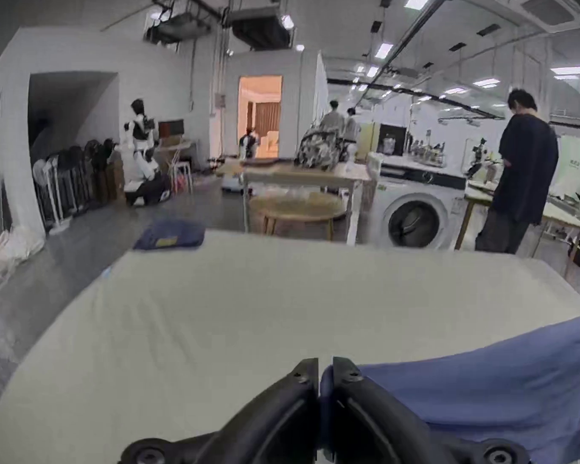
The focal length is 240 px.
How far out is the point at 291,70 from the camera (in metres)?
5.244

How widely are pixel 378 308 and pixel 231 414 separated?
0.452 m

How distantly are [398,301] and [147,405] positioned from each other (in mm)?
670

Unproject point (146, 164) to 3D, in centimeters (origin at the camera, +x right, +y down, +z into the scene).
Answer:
(-210.6, -100.3, 310.0)

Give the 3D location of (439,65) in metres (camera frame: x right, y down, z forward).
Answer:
(5.090, -6.248, 6.259)

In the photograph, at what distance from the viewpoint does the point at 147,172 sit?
3.133 m

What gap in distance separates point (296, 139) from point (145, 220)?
4335 millimetres

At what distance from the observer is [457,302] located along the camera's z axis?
1.950 feet

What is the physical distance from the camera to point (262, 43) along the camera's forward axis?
4734 millimetres

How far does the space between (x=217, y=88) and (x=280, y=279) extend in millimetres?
6197

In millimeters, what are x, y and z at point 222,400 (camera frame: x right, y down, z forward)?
(-133, 300, 358)

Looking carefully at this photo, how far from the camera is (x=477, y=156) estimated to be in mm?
4926

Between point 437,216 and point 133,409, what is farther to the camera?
point 437,216

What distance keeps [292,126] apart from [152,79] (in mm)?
3574

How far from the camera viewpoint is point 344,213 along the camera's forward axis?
1.715m

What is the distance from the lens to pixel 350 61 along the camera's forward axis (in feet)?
22.558

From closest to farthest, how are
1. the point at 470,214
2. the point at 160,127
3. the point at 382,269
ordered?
the point at 382,269 < the point at 470,214 < the point at 160,127

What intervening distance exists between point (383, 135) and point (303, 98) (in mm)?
3013

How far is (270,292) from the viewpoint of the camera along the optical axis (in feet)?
2.165

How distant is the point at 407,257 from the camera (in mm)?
856

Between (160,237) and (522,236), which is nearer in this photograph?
(160,237)

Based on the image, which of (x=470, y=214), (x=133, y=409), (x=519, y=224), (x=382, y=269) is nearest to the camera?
(x=133, y=409)

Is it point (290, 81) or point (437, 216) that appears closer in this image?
point (437, 216)
